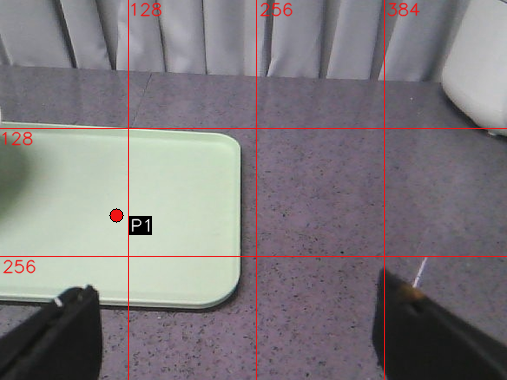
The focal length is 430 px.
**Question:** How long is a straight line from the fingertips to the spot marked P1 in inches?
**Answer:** 12.6 inches

